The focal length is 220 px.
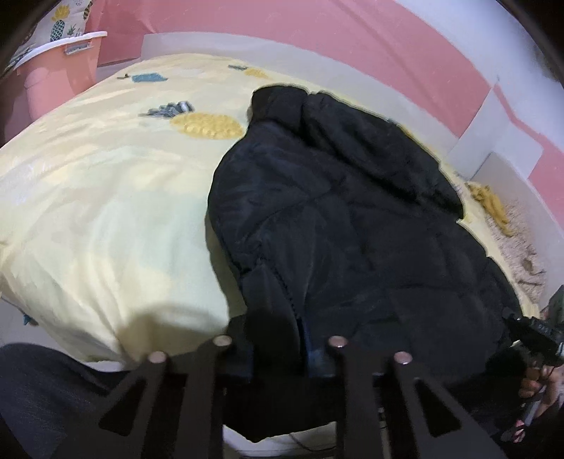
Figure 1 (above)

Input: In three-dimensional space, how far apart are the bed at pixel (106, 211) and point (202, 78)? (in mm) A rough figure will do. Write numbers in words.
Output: Five hundred seventy-one millimetres
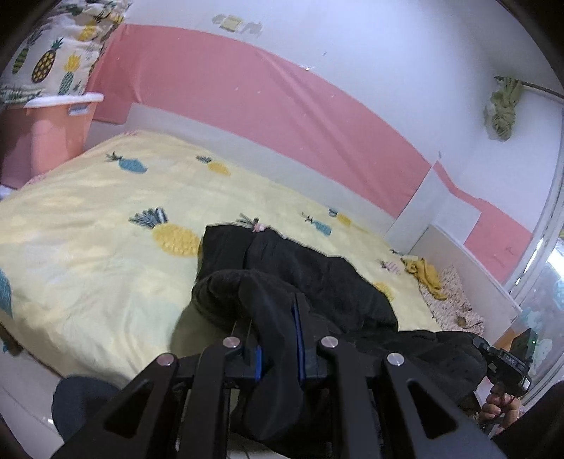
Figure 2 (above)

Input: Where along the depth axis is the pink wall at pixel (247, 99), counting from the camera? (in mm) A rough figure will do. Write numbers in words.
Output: Eight hundred fifty-one millimetres
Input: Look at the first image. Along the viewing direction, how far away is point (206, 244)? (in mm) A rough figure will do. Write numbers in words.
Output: One hundred fifty-three millimetres
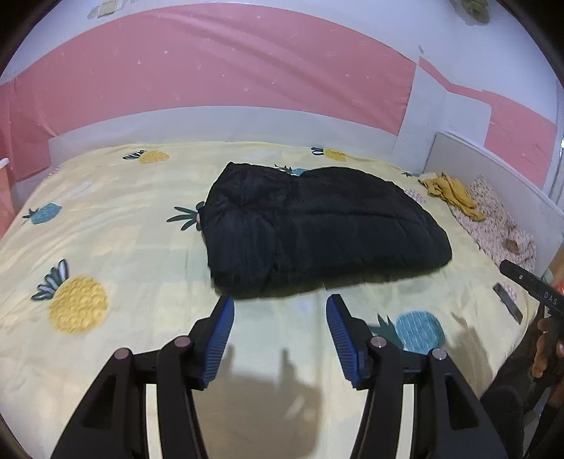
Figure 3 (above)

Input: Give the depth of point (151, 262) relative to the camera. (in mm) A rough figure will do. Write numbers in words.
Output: Three hundred six millimetres
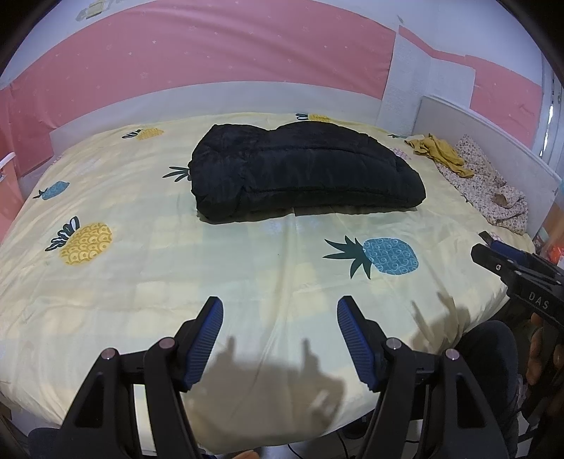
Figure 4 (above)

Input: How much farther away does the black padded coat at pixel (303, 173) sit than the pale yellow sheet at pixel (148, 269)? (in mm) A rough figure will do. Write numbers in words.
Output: Seventy-five millimetres
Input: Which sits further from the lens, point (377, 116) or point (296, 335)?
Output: Point (377, 116)
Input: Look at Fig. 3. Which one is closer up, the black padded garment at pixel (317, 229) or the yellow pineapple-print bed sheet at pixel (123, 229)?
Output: The black padded garment
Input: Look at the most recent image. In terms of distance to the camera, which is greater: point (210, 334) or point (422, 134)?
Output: Point (422, 134)
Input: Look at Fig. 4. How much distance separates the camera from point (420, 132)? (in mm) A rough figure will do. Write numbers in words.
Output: One thousand one millimetres
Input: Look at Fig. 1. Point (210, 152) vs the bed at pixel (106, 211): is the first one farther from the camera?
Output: Yes
